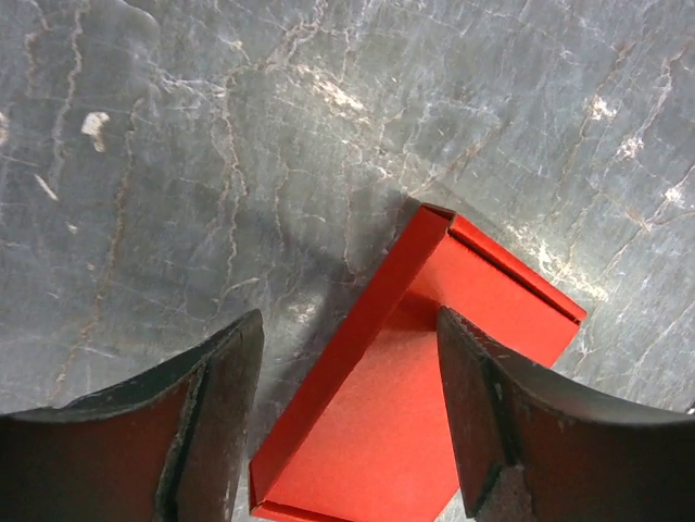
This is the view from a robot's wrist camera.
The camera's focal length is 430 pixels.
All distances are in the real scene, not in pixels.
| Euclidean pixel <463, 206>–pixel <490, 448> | 99 millimetres. |
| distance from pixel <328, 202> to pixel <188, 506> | 98 millimetres. |
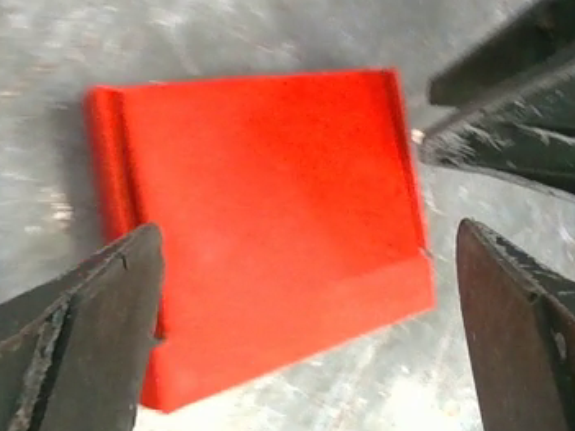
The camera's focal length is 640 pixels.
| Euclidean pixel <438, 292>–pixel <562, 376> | 231 millimetres. |
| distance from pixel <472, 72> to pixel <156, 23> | 136 millimetres. |
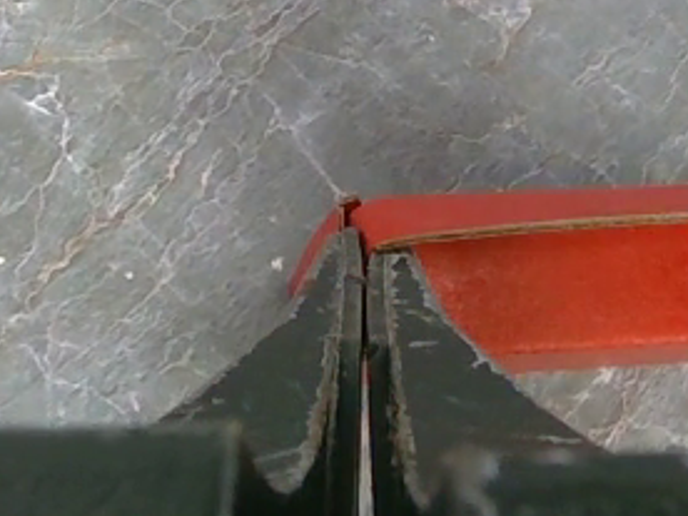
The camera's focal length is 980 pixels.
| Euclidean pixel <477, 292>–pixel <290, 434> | 80 millimetres. |
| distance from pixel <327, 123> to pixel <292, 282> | 41 millimetres. |
